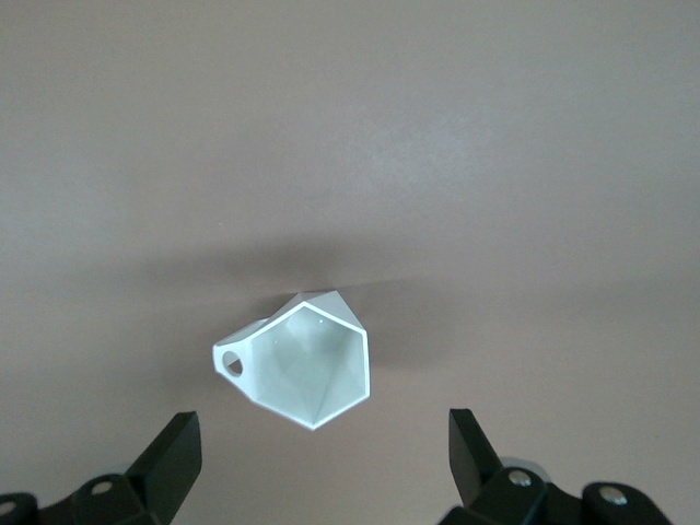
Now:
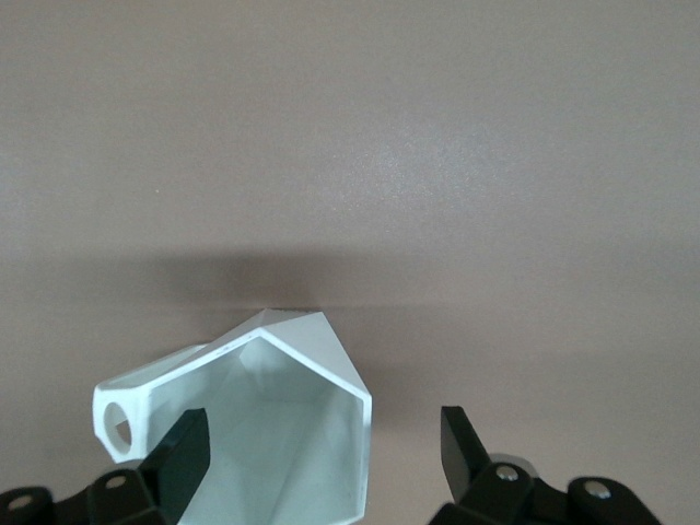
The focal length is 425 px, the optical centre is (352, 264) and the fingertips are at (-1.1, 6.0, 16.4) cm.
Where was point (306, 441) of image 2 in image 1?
[337, 368]
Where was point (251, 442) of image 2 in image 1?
[303, 371]
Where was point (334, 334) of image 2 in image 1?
[346, 305]
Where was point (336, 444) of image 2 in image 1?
[353, 370]
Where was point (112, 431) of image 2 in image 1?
[227, 367]
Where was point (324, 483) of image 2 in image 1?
[347, 388]
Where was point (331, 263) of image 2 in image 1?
[343, 250]
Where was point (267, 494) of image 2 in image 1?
[318, 394]
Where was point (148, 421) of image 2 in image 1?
[251, 359]
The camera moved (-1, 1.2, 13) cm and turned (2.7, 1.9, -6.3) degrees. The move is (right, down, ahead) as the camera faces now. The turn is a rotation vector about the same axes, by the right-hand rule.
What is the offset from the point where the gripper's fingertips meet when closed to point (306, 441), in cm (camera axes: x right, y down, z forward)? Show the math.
Match in image 1: (337, 368)
Lens distortion: small
With the camera's turn undone = (337, 368) rotated by (-2.7, -1.9, 6.3) degrees = (310, 387)
Shift in y = 387 - 441 = -54 px
Pixels from centre = 387 - 264 = 123 px
Depth = (focal length · move down - pixels from centre · move ahead) / shift = (425 · 1.2 - 123 · 13) / (-54) = (510 - 1599) / (-54) = -1089 / (-54) = 20.2 cm
Right of the camera = (x - centre x) · depth / focal length = (306 - 352) · 20.2 / 425 = -2.2 cm
Down from the camera = (y - centre y) · depth / focal length = (441 - 264) · 20.2 / 425 = 8.4 cm
Offset = (right, down, depth) - fingertips = (-2.2, 8.4, 20.2) - (-1.1, 6.0, 16.4) = (-1.1, 2.4, 3.8) cm
Would the fingertips close on that exact spot? no
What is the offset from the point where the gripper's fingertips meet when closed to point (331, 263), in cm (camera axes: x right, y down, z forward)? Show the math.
Match in image 1: (343, 250)
Lens distortion: small
With the camera's turn undone = (343, 250) rotated by (-2.7, -1.9, 6.3) degrees = (329, 268)
Shift in y = 268 - 263 = 5 px, too small to triangulate
Depth by eye ≈ 23.9 cm
Right of the camera = (x - centre x) · depth / focal length = (331 - 352) · 23.9 / 425 = -1.2 cm
Down from the camera = (y - centre y) · depth / focal length = (263 - 264) · 23.9 / 425 = -0.1 cm
Offset = (right, down, depth) - fingertips = (-1.2, -0.1, 23.9) - (-1.1, 6.0, 16.4) = (-0.1, -6.1, 7.5) cm
Would the fingertips close on that exact spot? no
